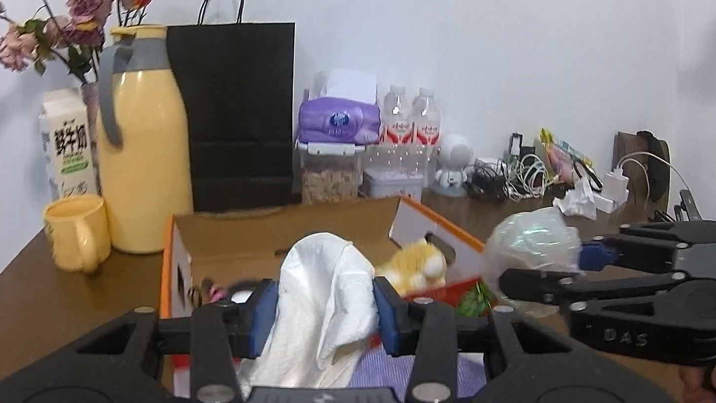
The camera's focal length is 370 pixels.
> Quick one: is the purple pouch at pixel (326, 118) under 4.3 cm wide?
No.
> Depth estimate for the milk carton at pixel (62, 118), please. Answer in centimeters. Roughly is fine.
46
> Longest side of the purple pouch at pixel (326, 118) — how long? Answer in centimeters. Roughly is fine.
13
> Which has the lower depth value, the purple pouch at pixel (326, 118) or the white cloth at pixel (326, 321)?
white cloth
